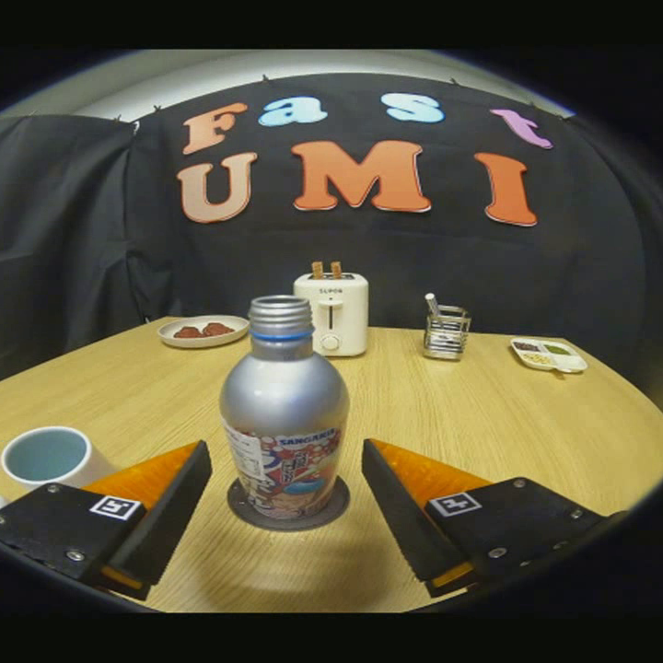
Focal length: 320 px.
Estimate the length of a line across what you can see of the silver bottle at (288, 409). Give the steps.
Physical size ≈ 5.4 cm
Edge pixels: (220, 409), (348, 409)
Apparent size = 348 - 220 = 128 px
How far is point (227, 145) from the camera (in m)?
0.694
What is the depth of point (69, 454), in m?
0.158
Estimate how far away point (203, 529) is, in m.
0.143
